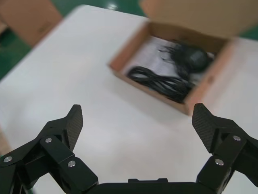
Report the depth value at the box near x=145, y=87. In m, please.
0.403m
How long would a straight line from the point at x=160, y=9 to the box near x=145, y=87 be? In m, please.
0.210m
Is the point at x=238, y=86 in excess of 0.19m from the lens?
yep
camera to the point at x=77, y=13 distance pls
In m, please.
0.725m
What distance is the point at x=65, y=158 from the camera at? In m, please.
0.083m
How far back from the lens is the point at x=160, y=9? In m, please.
0.451m
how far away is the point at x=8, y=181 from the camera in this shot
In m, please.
0.073m
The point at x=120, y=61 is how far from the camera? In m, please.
0.478m
